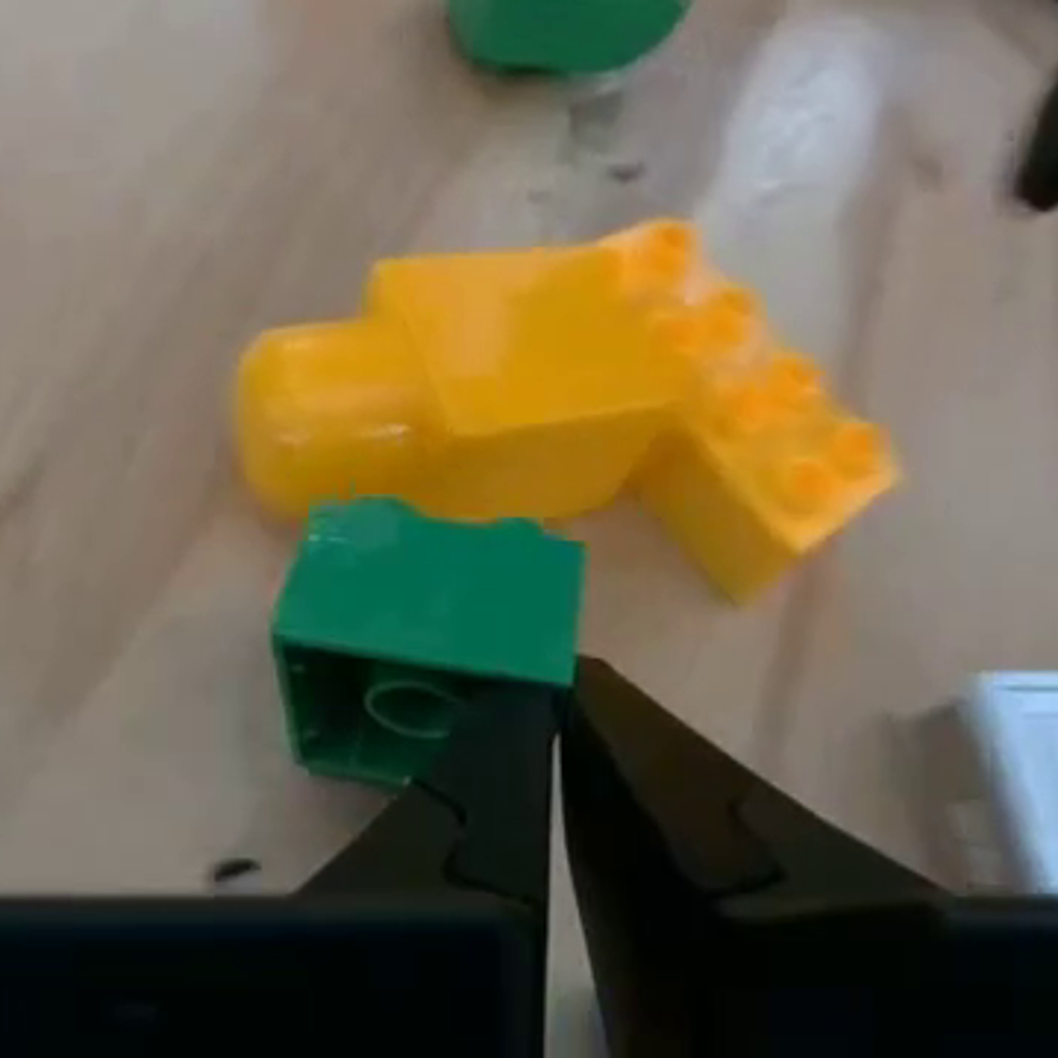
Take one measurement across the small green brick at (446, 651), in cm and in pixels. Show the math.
Real size ≈ 3.1 cm
Edges: (274, 624), (570, 671)
Size in pixels = √((570 - 274)² + (671 - 624)²) = 300 px
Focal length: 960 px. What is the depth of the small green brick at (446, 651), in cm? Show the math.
Distance = focal length × real size / size in pixels = 960 × 3.1 / 300 = 9.9 cm
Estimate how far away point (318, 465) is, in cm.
12.3
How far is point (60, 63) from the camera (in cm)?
17.7
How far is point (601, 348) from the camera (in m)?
0.136
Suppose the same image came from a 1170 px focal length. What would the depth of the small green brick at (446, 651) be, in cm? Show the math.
Distance = focal length × real size / size in pixels = 1170 × 3.1 / 300 = 12.1 cm
